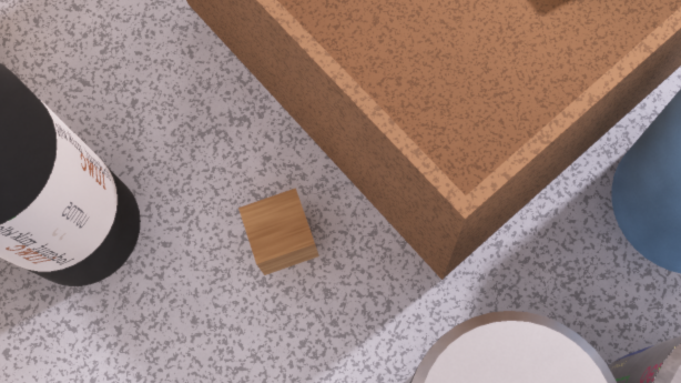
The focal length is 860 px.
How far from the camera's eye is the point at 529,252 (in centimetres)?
41.4

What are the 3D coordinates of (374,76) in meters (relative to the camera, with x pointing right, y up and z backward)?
(0.017, 0.059, -0.440)

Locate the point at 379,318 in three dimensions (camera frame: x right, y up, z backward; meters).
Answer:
(0.019, -0.060, -0.408)

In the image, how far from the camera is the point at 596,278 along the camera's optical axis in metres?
0.41

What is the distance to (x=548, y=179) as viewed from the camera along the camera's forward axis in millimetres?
401

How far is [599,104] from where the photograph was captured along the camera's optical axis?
1.044 ft

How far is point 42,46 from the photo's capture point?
457mm

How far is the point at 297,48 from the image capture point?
1.062 ft

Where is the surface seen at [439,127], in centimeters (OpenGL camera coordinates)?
(5.0, 3.2, -43.0)

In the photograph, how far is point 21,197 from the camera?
302 mm

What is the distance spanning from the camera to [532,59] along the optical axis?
43.8 cm

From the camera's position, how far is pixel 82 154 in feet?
1.14
